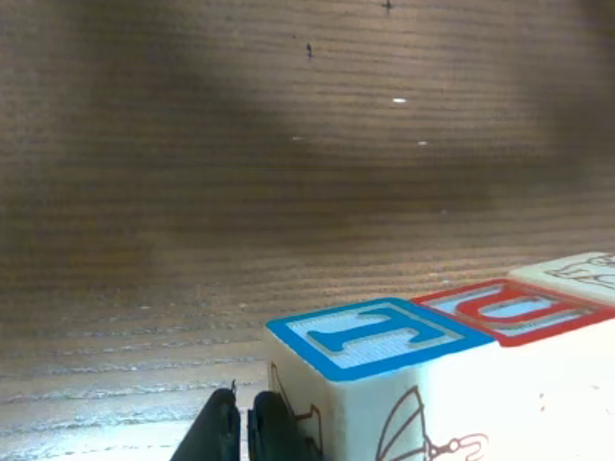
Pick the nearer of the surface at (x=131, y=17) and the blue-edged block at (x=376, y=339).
The blue-edged block at (x=376, y=339).
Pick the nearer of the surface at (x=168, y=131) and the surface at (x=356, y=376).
The surface at (x=356, y=376).
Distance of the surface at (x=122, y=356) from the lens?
14.4cm.
